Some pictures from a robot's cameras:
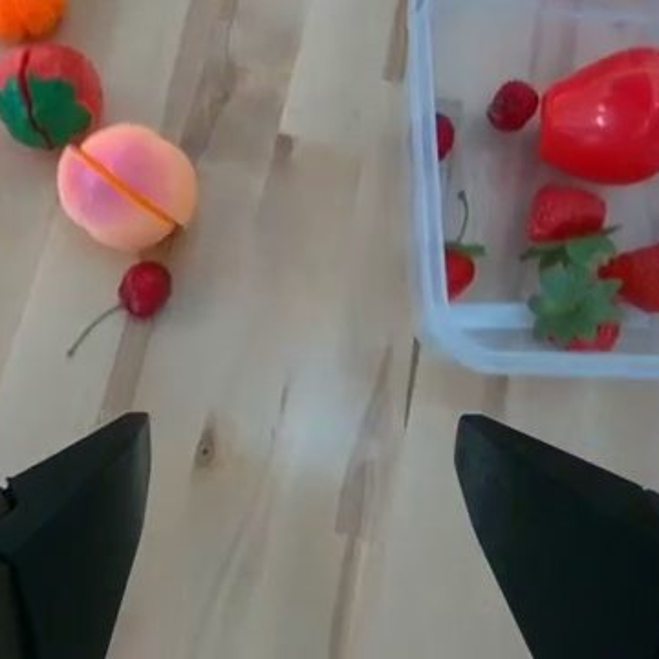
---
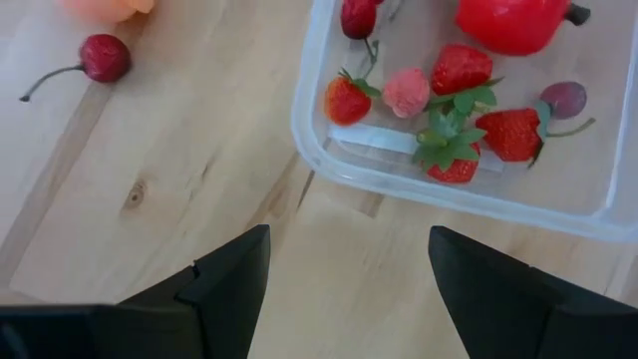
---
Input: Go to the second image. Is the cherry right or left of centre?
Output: left
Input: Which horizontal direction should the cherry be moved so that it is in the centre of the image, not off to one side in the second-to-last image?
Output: right
